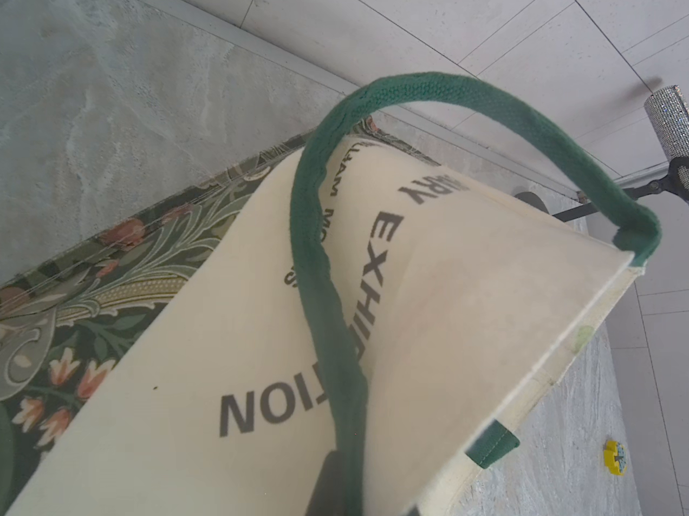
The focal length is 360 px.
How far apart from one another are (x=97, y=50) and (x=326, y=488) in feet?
1.048

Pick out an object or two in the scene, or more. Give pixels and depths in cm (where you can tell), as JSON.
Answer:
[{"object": "sparkly microphone", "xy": [677, 127], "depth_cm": 42.9}, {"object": "cream canvas bag", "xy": [194, 422]}]

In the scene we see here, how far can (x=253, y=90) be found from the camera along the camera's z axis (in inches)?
13.25

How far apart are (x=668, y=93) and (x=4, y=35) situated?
2.176 feet

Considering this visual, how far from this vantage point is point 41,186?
23.6cm

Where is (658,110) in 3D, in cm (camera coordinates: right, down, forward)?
(40.6, -17.9, 44.5)

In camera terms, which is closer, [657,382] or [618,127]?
[618,127]

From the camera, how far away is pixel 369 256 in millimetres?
118

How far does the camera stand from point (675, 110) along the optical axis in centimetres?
43.3

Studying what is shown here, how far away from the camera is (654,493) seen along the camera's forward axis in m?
0.678

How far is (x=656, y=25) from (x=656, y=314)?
1.779ft

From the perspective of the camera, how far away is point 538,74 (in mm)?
443

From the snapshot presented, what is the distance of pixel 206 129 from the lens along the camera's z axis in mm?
304

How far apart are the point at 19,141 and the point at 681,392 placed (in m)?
0.984

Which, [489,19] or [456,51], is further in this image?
[456,51]

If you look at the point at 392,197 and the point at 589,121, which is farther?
the point at 589,121

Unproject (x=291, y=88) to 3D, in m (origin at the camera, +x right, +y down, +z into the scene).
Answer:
(-0.052, -0.157, 0.360)

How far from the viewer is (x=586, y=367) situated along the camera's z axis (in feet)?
2.003
